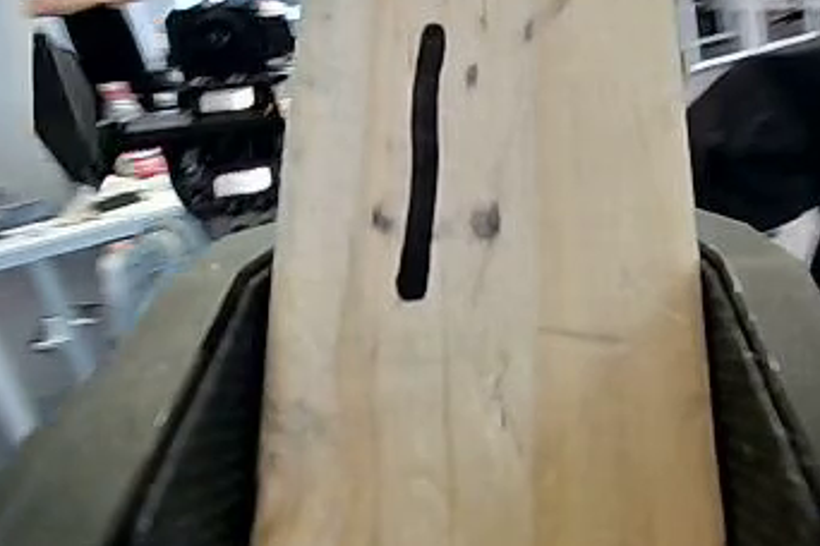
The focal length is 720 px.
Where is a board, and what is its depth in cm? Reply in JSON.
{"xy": [492, 523], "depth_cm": 6.7}
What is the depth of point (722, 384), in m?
0.068
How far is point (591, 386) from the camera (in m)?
0.069
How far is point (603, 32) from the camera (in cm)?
7.8
